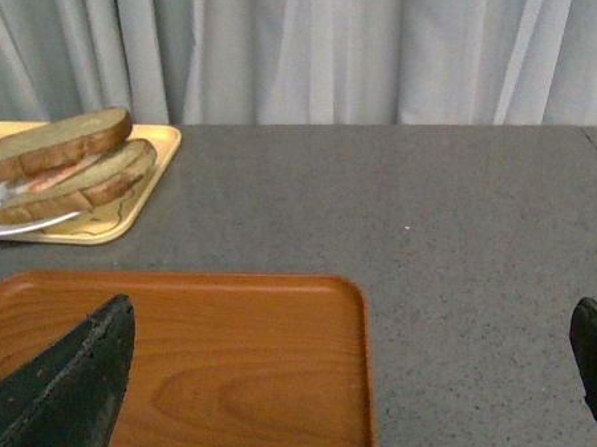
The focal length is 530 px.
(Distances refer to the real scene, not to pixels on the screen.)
The distance from the spot at pixel x=593, y=80 to the spot at pixel x=563, y=129 is 0.07 m.
The spot at pixel x=345, y=116 appears at a camera distance of 0.69 m.
Along the camera's viewing axis, the spot at pixel x=32, y=386 is 0.07 m out.
The spot at pixel x=563, y=129 lies at roughly 0.66 m from the camera.
